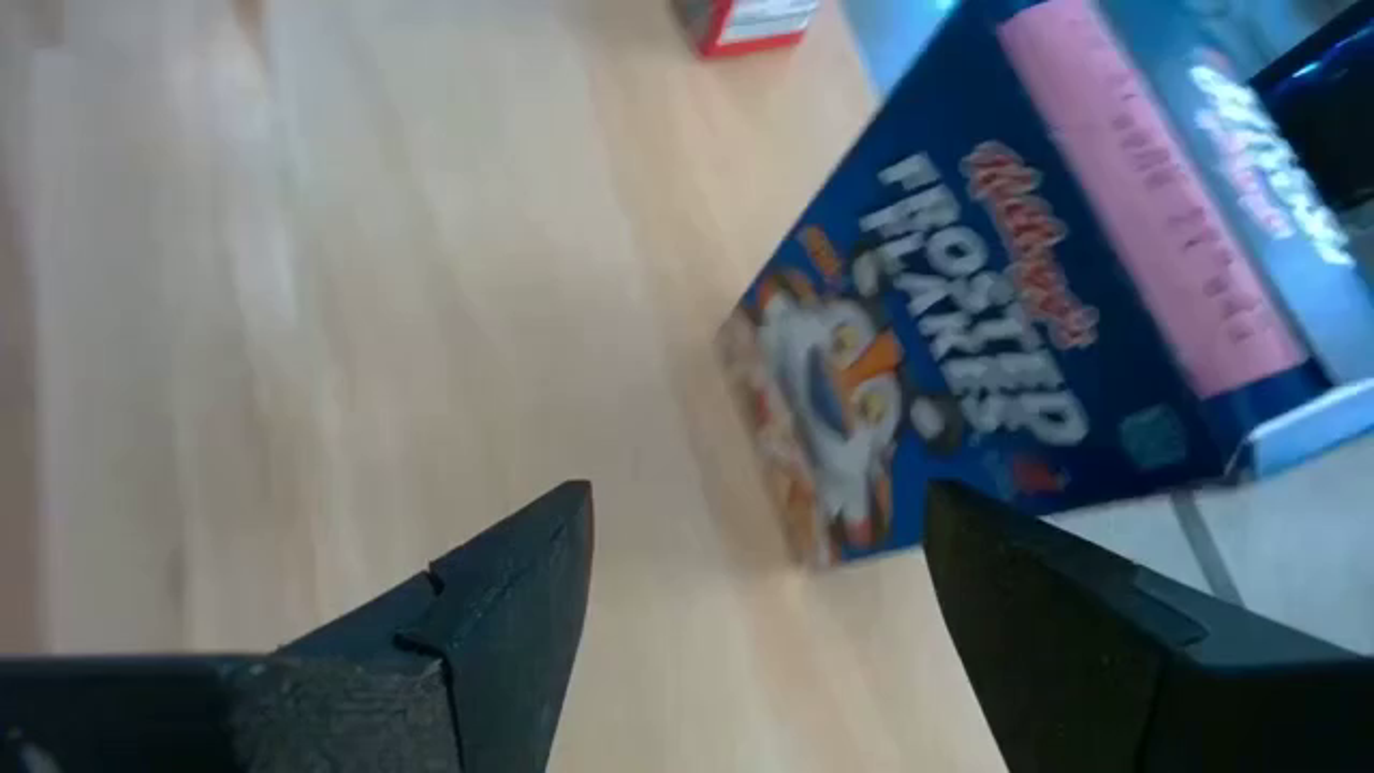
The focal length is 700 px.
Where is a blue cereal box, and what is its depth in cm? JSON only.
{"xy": [1053, 321], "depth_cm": 9.5}
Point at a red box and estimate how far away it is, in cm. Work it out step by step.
Pixel: (765, 31)
Edge pixels: (688, 28), (804, 28)
Span in the image = 804 − 688 = 116 px
Actual span ≈ 4.1 cm
Depth = focal length × actual span ÷ span in the image = 700 × 4.1 ÷ 116 = 24.7 cm
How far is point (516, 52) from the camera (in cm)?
21.5
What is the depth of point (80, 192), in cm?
30.4
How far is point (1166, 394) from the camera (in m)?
0.08
